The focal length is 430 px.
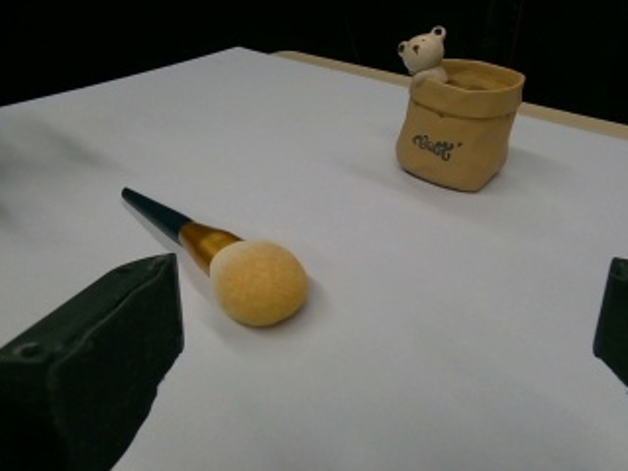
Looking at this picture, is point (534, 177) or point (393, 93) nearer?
point (534, 177)

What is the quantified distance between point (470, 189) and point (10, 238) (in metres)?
0.320

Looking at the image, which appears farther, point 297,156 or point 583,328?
point 297,156

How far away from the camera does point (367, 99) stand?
47.9 cm

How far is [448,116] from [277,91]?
28.1 cm

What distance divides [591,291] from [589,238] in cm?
5.1

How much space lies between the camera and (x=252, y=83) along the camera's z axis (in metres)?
0.540

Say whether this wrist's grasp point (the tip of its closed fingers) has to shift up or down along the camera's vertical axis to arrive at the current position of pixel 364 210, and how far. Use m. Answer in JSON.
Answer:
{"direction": "up", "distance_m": 0.024}

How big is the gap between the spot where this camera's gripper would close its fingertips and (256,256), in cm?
11.3

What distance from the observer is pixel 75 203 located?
0.332 m

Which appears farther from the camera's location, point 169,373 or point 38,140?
point 38,140

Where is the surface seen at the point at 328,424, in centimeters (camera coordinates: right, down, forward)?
(0.6, 7.8, 17.5)

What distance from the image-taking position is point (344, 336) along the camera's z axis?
0.693ft

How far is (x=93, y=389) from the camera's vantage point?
6.4 cm

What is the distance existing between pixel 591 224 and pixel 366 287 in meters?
0.161

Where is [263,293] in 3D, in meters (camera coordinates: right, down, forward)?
(-0.023, 0.028, 0.205)

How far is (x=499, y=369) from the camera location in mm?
188

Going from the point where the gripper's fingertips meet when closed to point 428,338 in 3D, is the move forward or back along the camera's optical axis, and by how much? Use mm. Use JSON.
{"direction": "forward", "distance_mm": 94}

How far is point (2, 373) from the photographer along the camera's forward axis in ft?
0.187

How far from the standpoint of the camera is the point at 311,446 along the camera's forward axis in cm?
16.8

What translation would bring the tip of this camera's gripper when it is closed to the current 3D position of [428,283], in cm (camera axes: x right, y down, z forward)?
(4.8, 2.1, 12.4)

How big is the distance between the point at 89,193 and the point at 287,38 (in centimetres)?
109.2

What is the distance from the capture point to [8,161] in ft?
1.298

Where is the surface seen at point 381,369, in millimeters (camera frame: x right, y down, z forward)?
(31, 62, 194)

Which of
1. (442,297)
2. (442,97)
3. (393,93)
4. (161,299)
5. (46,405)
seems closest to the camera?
(46,405)

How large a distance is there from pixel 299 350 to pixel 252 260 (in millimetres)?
50

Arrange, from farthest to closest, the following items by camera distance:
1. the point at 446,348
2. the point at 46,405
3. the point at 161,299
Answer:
the point at 446,348, the point at 161,299, the point at 46,405
